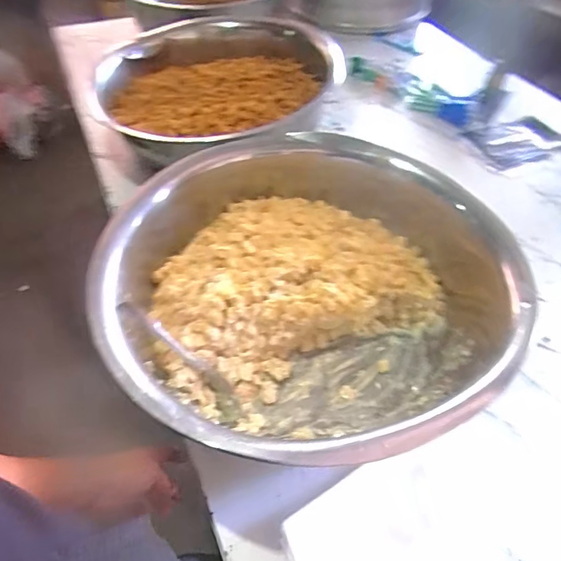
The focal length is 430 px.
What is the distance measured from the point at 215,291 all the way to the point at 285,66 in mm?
718

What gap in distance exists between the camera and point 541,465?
0.58 meters

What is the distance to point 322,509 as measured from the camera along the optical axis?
1.705 ft

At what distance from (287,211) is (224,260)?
15.5 centimetres

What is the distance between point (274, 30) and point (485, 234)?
867mm

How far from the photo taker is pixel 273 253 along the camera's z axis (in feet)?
2.19

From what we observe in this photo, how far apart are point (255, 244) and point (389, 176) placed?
1.035 ft

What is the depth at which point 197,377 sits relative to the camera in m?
0.56

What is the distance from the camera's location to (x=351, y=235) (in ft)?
2.32

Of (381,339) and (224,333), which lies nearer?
(224,333)

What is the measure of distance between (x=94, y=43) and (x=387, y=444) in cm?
169.7

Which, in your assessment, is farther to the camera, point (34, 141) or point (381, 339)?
point (34, 141)

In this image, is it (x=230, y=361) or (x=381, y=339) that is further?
(x=381, y=339)

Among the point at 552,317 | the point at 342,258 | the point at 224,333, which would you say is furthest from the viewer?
the point at 552,317

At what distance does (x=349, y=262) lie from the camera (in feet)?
2.15

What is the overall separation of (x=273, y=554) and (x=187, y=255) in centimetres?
42.0

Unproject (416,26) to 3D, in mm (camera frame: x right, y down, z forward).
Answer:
(506, -944, 1604)

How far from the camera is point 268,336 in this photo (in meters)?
0.62

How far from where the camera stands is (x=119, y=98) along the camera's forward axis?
100.0 cm

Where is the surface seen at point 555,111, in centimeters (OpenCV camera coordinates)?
(83.4, -51.3, 130.7)

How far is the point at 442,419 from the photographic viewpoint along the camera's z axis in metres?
0.43

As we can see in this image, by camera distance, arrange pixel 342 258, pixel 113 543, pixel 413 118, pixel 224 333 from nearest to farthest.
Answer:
pixel 113 543 < pixel 224 333 < pixel 342 258 < pixel 413 118

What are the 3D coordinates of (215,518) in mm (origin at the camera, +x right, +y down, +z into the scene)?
(-79, 289, 523)
